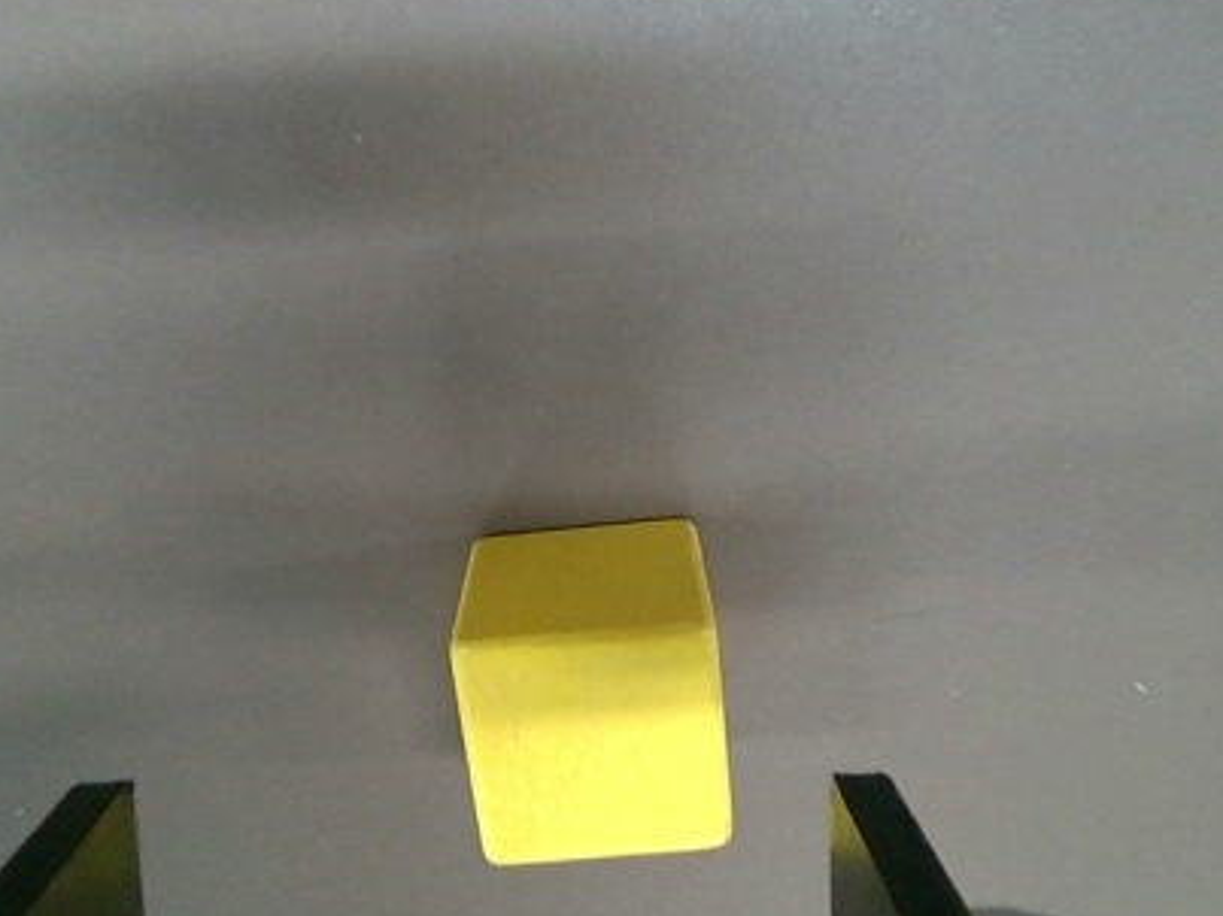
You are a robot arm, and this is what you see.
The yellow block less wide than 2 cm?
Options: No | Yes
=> No
